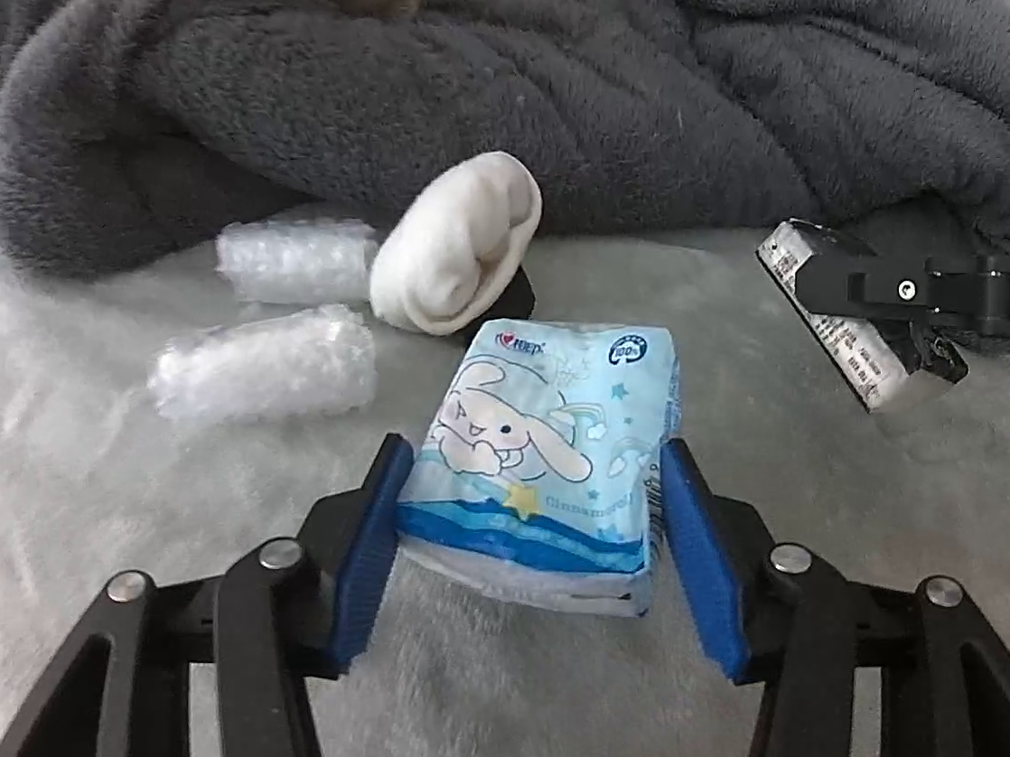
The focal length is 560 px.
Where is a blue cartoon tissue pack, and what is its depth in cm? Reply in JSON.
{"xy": [529, 490], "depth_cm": 10.9}
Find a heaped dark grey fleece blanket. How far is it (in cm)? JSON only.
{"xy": [113, 102], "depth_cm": 15.5}
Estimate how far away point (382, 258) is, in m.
0.186
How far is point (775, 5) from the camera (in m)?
0.309
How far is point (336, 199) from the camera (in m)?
0.227
